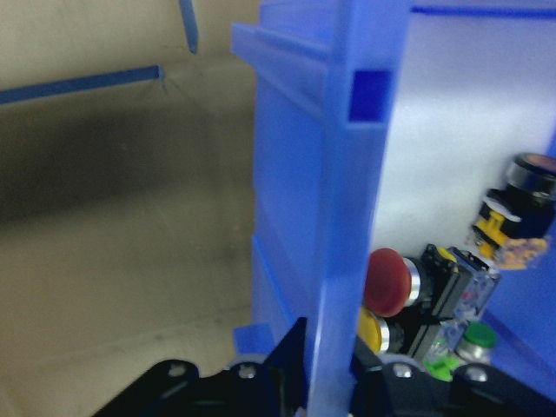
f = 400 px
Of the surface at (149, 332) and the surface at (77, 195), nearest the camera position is the surface at (77, 195).
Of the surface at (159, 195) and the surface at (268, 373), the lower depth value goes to the surface at (268, 373).
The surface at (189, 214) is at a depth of 14.1 inches.
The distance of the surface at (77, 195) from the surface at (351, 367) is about 11.4 inches.
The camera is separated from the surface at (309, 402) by 4.6 inches.
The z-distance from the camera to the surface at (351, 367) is 4.7 inches.
